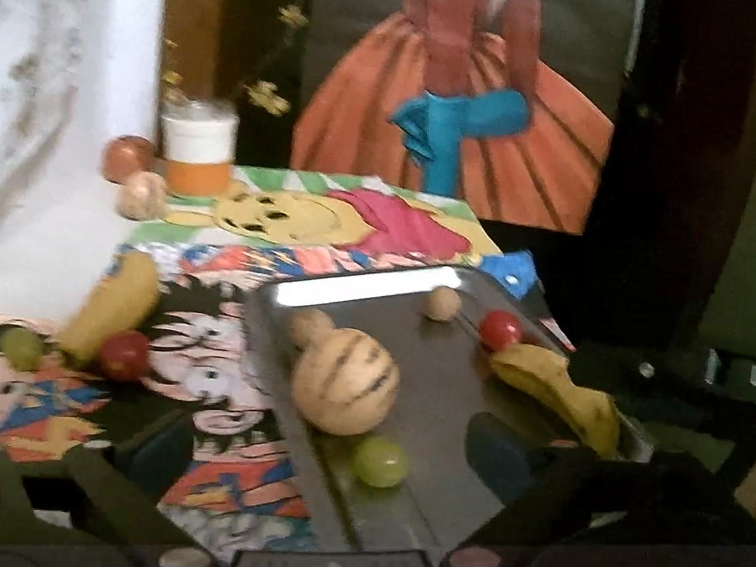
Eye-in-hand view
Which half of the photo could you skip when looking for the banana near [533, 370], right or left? left
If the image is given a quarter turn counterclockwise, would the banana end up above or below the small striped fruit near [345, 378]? above
